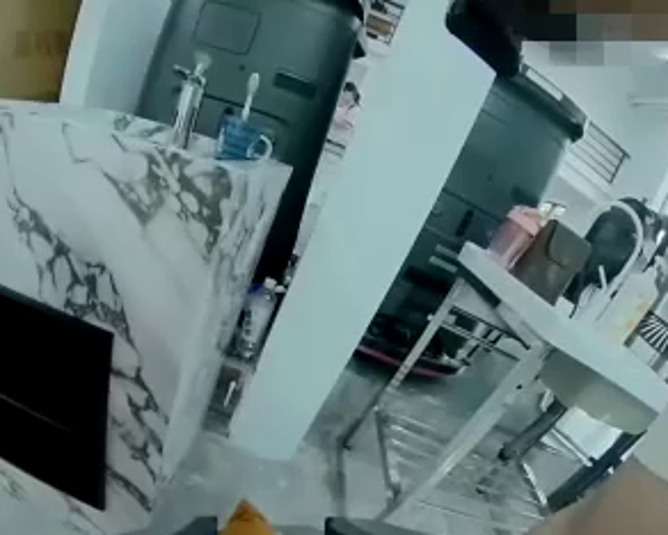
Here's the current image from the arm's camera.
Say whether the spot at column 467, row 526 is located less than 210 cm from the camera that shot this. (yes/no)
Yes
the spot at column 474, row 325 or the spot at column 522, row 220 nearer to camera
The spot at column 522, row 220
Is the spot at column 481, row 289 more distant from the camera than 40 cm? (yes/no)
Yes
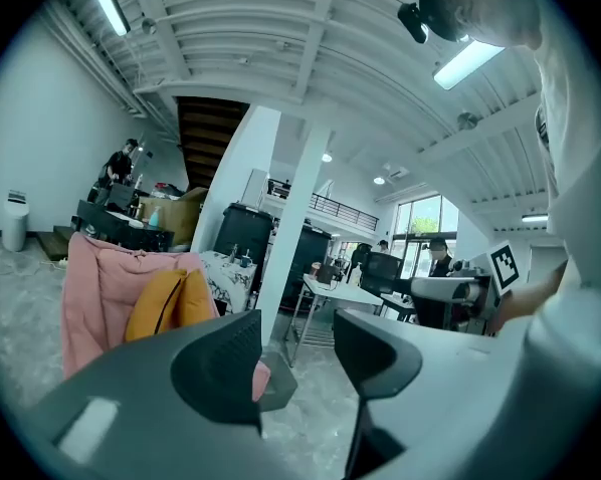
Say whether the spot at column 218, row 176 is located less than 300 cm from the camera that shot this. (yes/no)
Yes
the spot at column 330, row 344 or the spot at column 214, row 261 nearer to camera
The spot at column 214, row 261
Is the spot at column 389, row 235 more distant from the camera than 500 cm? (yes/no)
Yes
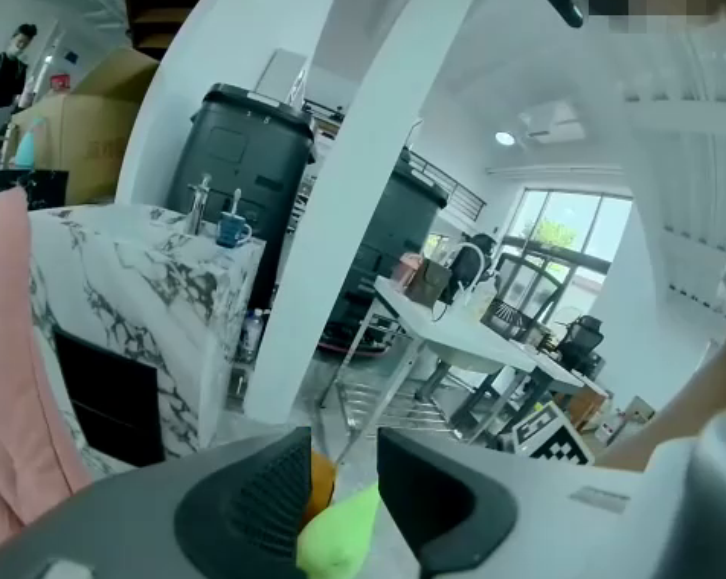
Say whether the spot at column 203, row 276 is located less than 70 cm from the camera that shot this. (yes/no)
Yes
the spot at column 513, row 244 or the spot at column 339, row 201 nearer to camera
The spot at column 339, row 201
Is the spot at column 289, row 450 more distant from the camera than 10 cm? (yes/no)
No
